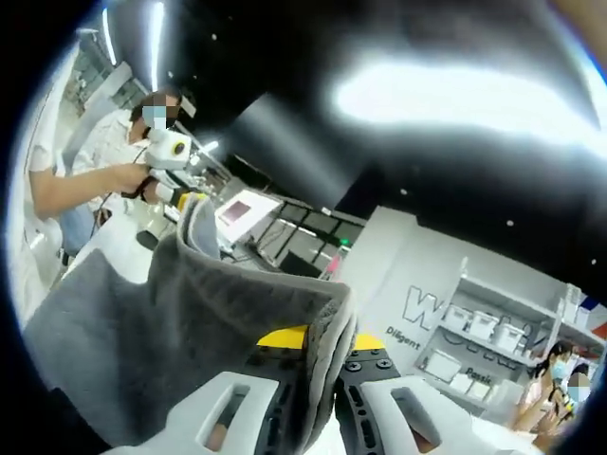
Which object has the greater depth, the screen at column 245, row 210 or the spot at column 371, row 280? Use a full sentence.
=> Between the spot at column 371, row 280 and the screen at column 245, row 210, the one that lies farther from the camera is the spot at column 371, row 280.
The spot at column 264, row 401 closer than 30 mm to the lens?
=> no
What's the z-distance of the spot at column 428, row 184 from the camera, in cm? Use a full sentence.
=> The z-distance from the camera to the spot at column 428, row 184 is 222.8 cm.
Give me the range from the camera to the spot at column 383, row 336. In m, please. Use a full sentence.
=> The spot at column 383, row 336 sits 2.357 m from the camera.
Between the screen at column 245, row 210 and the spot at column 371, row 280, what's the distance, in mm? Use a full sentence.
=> The real-world distance between the screen at column 245, row 210 and the spot at column 371, row 280 is approximately 2297 mm.
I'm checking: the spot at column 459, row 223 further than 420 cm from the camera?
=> no
